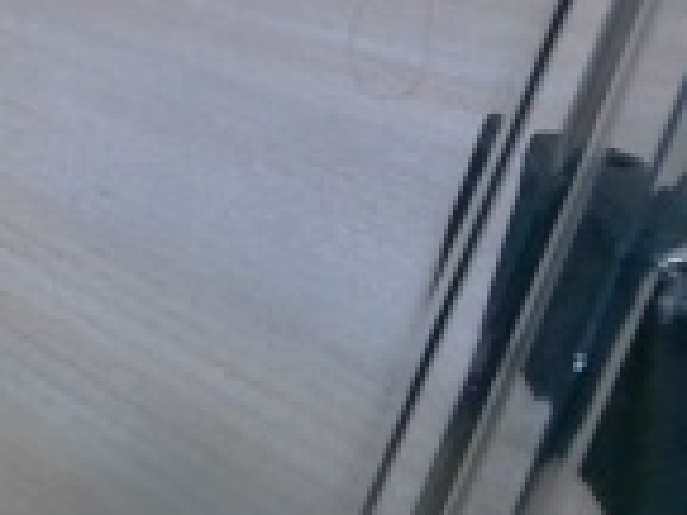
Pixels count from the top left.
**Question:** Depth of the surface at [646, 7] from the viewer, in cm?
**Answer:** 10.2 cm

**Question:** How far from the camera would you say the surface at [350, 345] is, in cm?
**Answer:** 12.1 cm

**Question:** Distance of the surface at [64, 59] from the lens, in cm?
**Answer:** 14.2 cm

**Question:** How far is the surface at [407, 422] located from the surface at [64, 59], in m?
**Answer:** 0.069 m

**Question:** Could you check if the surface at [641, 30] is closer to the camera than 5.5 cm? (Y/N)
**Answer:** N

